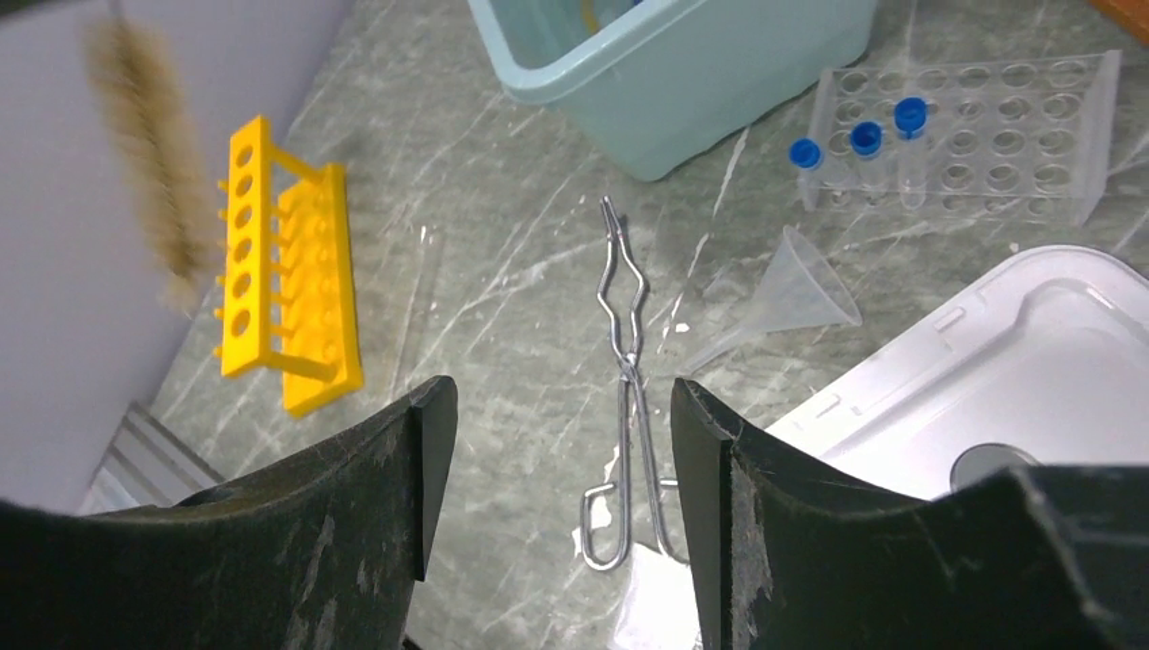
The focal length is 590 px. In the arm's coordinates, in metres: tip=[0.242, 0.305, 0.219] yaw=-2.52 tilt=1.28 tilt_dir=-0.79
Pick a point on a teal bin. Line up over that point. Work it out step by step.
Teal bin: at (664, 80)
Spot straight below the gripper: (745, 478)
Gap right in the image ≈ 0.000 m
Gap up in the image ≈ 0.188 m
Image right, in the arm's axes = (cos(yaw), sin(yaw)) = (cos(-2.52), sin(-2.52)) = (-0.813, -0.582)
Image up, in the arm's axes = (-sin(yaw), cos(yaw)) = (0.582, -0.813)
Move = gap right · image right + gap up · image up = 0.000 · (-0.813, -0.582) + 0.188 · (0.582, -0.813) = (0.109, -0.153) m
Goal = tip + move = (0.242, 0.305) + (0.109, -0.153) = (0.351, 0.152) m
Distance to move = √(0.109² + (-0.153)²) = 0.188 m
Already lined up (within 0.02 m)? 0.188 ≥ 0.02, so no
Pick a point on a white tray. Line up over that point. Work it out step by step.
White tray: at (1015, 371)
Spot straight below the gripper: (745, 478)
Gap right in the image ≈ 0.131 m
Gap up in the image ≈ 0.040 m
Image right, in the arm's axes = (cos(yaw), sin(yaw)) = (cos(-2.52), sin(-2.52)) = (-0.813, -0.582)
Image up, in the arm's axes = (-sin(yaw), cos(yaw)) = (0.582, -0.813)
Move = gap right · image right + gap up · image up = 0.131 · (-0.813, -0.582) + 0.040 · (0.582, -0.813) = (-0.083, -0.109) m
Goal = tip + move = (0.242, 0.305) + (-0.083, -0.109) = (0.159, 0.196) m
Distance to move = √((-0.083)² + (-0.109)²) = 0.137 m
Already lined up (within 0.02 m)? 0.137 ≥ 0.02, so no
